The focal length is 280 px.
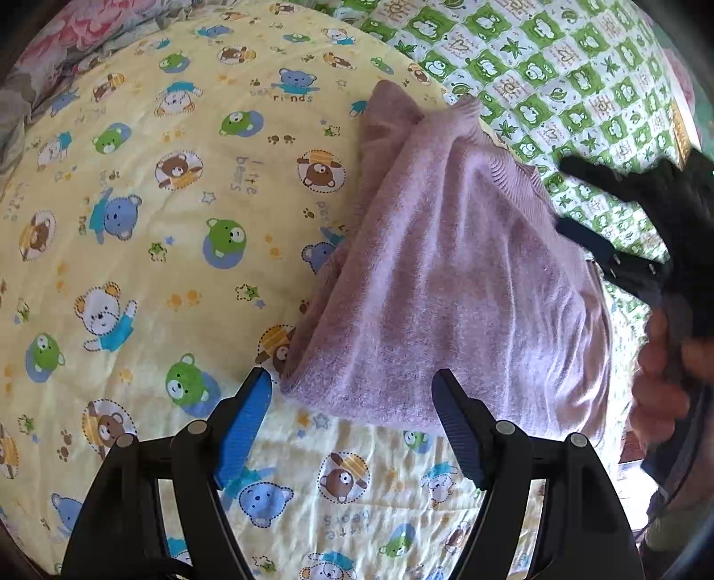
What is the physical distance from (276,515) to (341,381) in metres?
0.083

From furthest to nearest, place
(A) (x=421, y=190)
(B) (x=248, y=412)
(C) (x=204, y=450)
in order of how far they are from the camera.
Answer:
(A) (x=421, y=190), (B) (x=248, y=412), (C) (x=204, y=450)

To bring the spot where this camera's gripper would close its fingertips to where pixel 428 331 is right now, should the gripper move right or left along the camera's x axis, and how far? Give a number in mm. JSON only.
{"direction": "right", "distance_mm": 40}

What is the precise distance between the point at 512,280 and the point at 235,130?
0.726 feet

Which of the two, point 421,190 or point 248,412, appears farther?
point 421,190

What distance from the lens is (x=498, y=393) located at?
150 millimetres

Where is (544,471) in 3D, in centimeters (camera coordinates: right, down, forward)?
(5.9, 5.3, 5.7)

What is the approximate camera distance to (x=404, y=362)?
131 mm

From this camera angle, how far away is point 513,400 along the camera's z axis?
16.3 cm

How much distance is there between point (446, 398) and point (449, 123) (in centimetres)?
19.6

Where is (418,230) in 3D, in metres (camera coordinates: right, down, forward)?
(0.037, -0.038, 0.145)

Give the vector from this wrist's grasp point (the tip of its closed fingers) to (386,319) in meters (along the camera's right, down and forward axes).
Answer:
(0.017, -0.026, 0.002)

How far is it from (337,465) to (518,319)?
158mm

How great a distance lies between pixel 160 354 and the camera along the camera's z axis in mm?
104

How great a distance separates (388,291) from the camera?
0.444 ft

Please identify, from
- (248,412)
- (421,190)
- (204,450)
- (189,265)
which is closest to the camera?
(204,450)

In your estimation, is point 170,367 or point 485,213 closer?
point 170,367

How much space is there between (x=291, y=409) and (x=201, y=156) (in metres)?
0.151

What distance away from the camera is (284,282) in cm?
14.2

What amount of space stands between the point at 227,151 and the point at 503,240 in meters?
0.207

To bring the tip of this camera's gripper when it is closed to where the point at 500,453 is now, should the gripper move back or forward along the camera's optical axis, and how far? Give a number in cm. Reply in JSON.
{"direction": "back", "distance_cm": 6.8}

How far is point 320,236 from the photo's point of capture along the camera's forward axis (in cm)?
15.4

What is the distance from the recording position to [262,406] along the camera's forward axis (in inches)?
3.91

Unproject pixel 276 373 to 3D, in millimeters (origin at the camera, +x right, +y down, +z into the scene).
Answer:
(-37, 36, 130)

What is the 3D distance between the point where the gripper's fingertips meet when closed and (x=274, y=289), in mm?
57

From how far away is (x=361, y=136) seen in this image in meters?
0.175
